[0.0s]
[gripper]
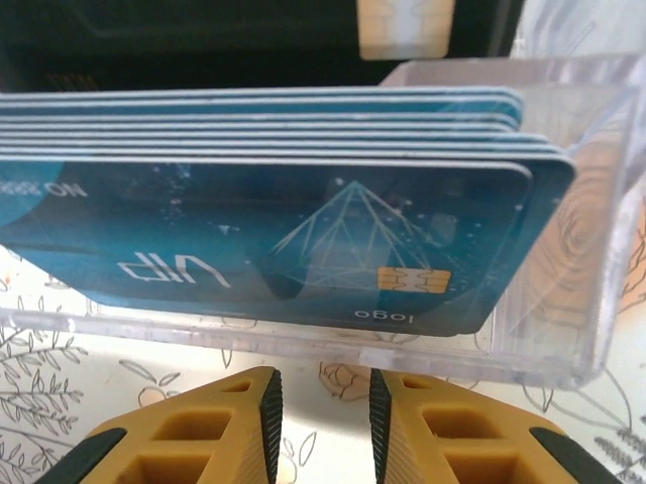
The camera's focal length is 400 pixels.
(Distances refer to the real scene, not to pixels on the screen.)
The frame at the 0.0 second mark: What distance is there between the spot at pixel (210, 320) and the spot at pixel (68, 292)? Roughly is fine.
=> ~4 cm
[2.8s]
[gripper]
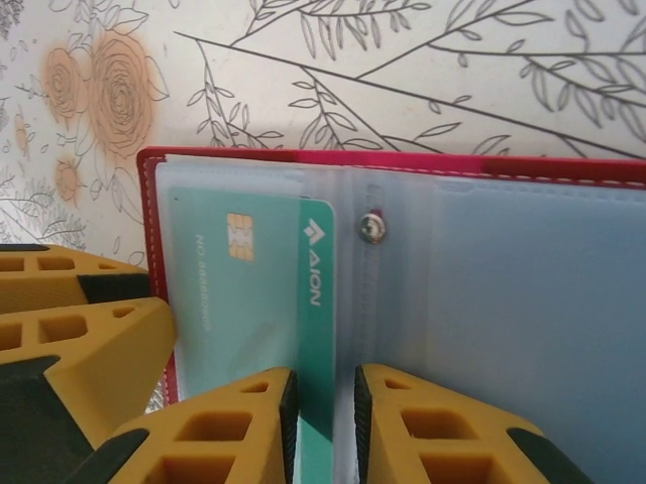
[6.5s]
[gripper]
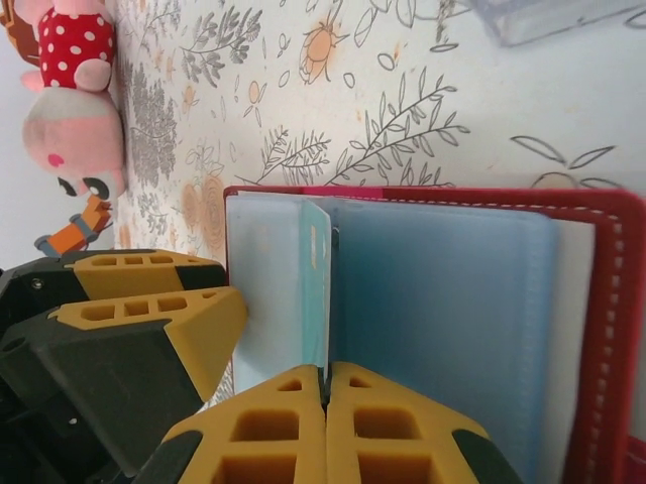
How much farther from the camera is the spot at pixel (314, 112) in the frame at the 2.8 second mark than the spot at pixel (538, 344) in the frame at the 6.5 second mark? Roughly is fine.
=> 2 cm
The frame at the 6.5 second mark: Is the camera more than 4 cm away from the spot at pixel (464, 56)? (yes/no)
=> yes
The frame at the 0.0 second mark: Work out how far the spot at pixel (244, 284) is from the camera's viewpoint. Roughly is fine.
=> ~7 cm
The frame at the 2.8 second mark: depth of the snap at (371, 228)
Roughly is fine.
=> ~8 cm
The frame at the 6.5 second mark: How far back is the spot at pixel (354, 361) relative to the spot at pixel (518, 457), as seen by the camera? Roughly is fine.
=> ~4 cm
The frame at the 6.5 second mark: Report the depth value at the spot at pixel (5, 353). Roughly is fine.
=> ~11 cm
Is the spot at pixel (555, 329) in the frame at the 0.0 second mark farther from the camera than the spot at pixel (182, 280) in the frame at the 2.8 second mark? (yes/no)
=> no
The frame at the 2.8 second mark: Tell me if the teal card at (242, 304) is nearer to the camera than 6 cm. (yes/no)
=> no
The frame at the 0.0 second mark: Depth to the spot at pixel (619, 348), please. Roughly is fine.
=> ~9 cm
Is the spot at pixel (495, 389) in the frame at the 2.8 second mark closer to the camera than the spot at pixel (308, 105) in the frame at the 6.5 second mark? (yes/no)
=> yes
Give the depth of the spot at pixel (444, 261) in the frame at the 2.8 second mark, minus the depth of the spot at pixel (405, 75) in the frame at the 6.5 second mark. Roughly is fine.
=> -3 cm
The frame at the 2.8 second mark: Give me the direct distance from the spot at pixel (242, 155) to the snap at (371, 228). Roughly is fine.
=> ~4 cm
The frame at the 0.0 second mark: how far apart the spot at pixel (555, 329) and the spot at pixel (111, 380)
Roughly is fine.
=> ~11 cm
